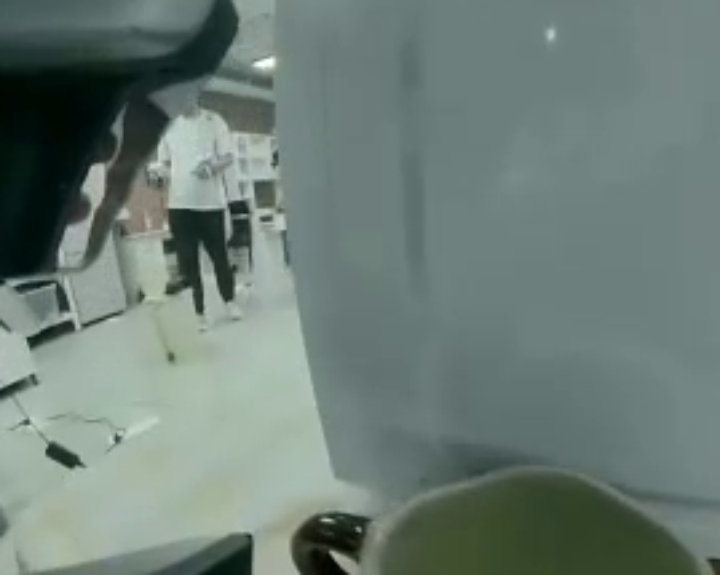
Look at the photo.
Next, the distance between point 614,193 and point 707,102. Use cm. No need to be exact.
The distance from point 614,193 to point 707,102 is 4 centimetres.

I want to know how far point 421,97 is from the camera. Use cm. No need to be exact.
Point 421,97 lies at roughly 14 centimetres from the camera.

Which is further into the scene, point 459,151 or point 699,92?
As for point 459,151 and point 699,92, the farther away is point 459,151.

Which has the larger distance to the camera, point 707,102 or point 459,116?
Of the pair point 707,102 and point 459,116, the one farther out is point 459,116.

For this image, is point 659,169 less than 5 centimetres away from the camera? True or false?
False.

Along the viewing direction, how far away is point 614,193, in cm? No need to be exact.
The camera sees point 614,193 at a depth of 11 centimetres.

